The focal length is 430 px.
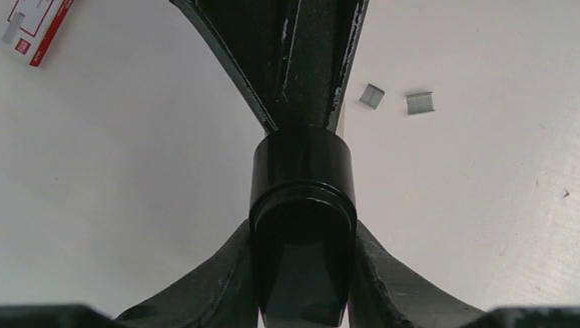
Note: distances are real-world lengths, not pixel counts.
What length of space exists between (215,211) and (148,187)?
0.181 ft

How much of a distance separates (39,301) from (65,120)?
0.14m

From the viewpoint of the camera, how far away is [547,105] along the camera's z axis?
10.73 inches

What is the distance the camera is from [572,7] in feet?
0.89

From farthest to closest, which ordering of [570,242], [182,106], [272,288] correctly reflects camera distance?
[182,106]
[570,242]
[272,288]

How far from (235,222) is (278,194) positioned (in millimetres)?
215

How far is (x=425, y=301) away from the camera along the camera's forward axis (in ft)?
0.25

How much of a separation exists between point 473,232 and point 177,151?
0.706ft

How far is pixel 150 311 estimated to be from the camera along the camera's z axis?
0.07 meters

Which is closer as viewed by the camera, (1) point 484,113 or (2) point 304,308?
(2) point 304,308

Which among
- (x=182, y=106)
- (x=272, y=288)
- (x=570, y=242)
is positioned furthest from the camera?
(x=182, y=106)

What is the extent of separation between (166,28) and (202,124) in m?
0.08

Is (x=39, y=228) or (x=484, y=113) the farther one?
(x=39, y=228)

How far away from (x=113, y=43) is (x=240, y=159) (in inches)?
5.28

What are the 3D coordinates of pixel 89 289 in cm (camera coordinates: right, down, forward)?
(-15.3, 9.7, 33.3)

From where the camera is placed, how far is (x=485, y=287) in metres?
0.28

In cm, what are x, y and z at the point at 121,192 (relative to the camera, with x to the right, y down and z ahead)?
(-12.6, 2.2, 33.1)

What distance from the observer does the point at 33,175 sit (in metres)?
0.35

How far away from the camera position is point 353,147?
0.972 ft

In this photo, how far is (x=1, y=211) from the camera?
13.82 inches

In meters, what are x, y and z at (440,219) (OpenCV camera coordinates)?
(0.101, 0.037, 0.283)

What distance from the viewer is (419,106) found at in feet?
0.95

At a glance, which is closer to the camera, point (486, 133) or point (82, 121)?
point (486, 133)
